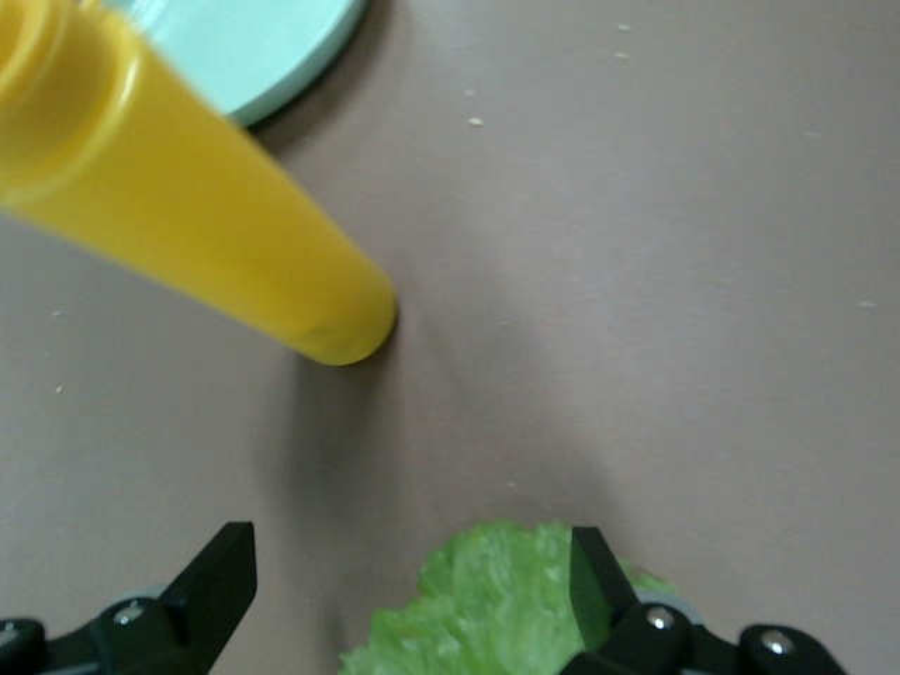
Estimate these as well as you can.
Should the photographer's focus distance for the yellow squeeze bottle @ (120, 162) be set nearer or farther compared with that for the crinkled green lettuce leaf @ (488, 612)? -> nearer
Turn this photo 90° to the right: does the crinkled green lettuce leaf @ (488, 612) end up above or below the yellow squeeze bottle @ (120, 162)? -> below
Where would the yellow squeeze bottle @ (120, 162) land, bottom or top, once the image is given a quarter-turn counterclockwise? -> bottom
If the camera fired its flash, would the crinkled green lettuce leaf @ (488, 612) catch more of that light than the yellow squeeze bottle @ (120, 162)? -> no
